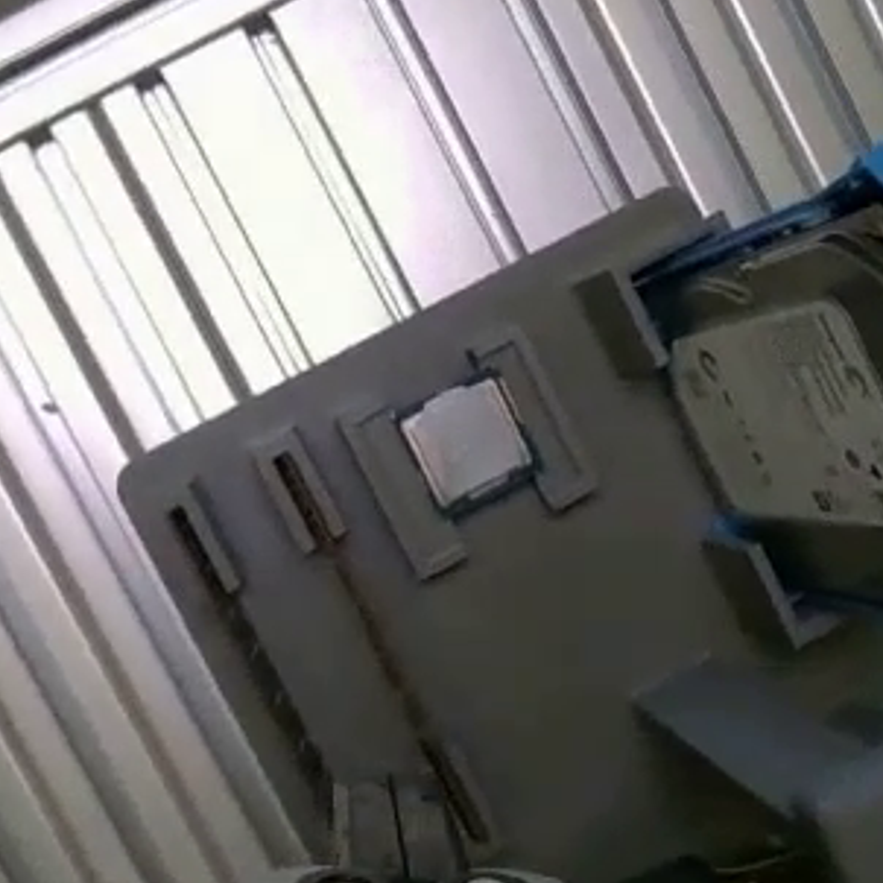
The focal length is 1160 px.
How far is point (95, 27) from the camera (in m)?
0.37
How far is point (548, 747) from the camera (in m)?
0.38
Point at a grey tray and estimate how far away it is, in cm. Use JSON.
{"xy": [536, 656], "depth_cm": 37.4}
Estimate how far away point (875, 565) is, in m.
0.29
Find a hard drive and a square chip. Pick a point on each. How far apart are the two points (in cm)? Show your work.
Hard drive: pixel (843, 437), depth ≈ 27.7 cm
Square chip: pixel (469, 448), depth ≈ 35.9 cm
Gap across the image ≈ 7.9 cm
Depth gap = 35.9 - 27.7 = 8.2 cm
Distance = √(gap across the image² + depth gap²) = √(7.9² + 8.2²) = 11.4 cm
